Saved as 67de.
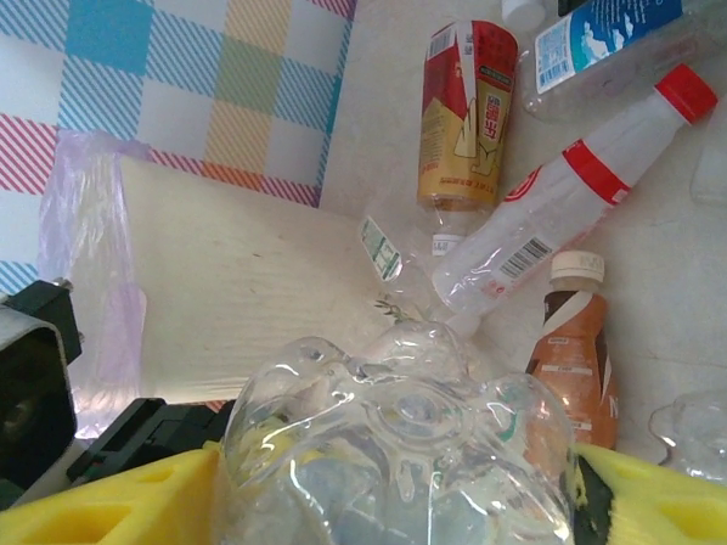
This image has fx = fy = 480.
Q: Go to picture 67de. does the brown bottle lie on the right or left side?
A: right
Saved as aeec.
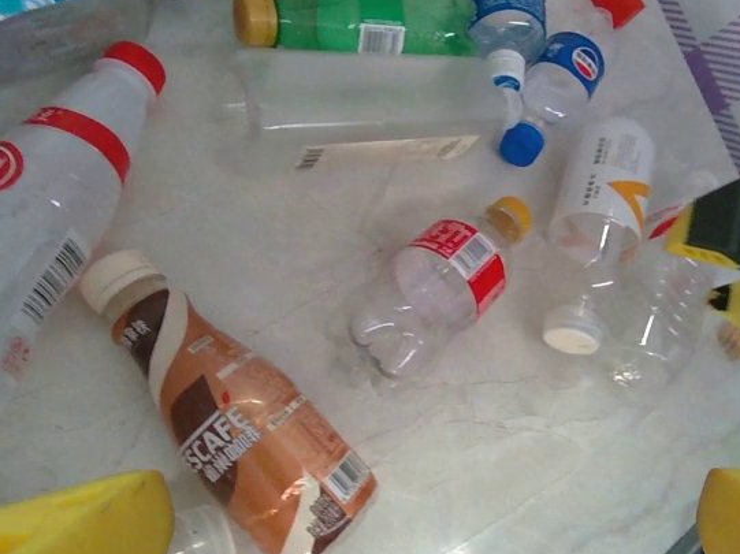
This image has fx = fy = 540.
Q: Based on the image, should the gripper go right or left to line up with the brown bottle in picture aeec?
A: left
